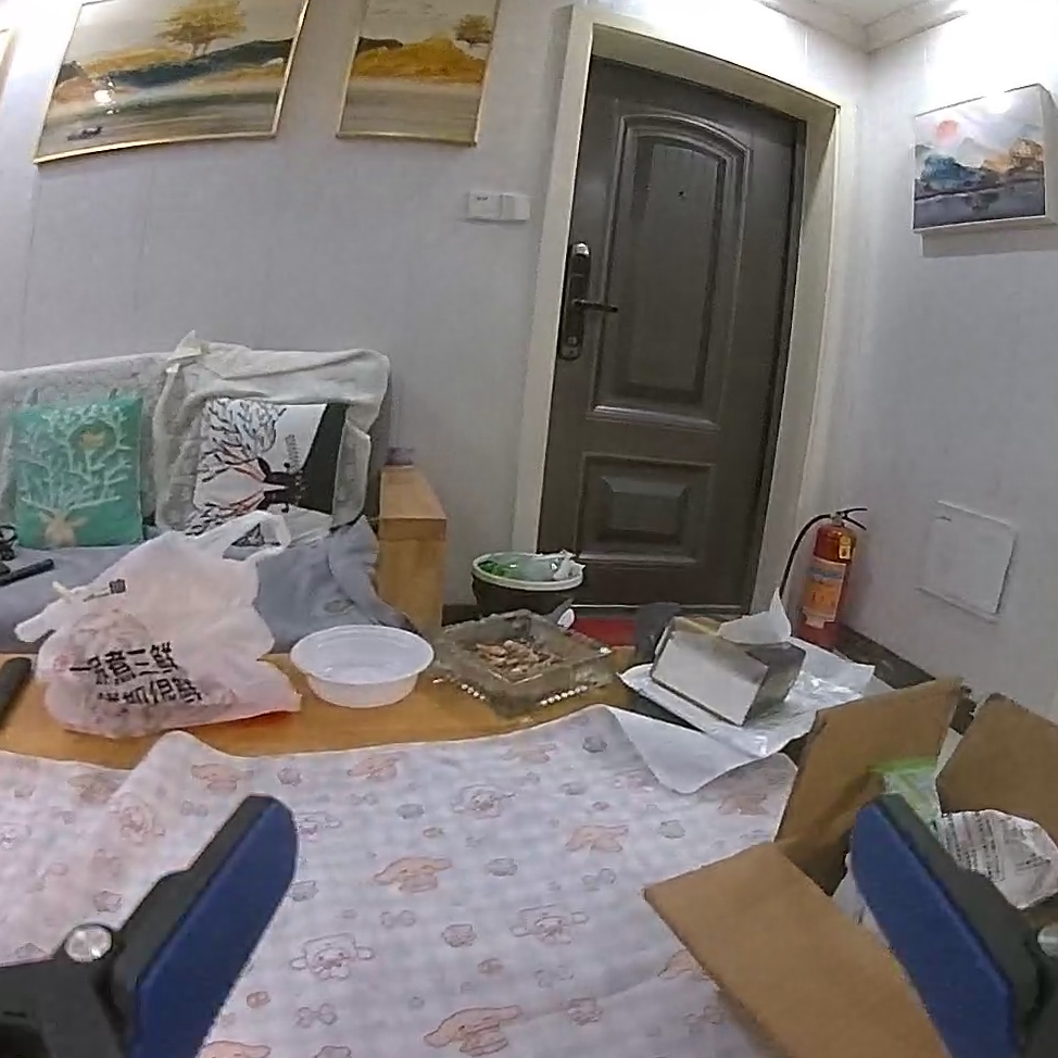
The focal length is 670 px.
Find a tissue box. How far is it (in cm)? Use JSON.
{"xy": [737, 683], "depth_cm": 55.7}
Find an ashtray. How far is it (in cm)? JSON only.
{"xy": [562, 668], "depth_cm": 64.8}
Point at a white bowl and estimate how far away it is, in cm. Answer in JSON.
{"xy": [362, 668], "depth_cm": 63.0}
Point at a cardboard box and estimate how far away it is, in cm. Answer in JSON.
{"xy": [760, 923], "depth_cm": 23.7}
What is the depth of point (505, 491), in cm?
191.6
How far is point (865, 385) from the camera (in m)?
2.04
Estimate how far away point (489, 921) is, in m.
0.37
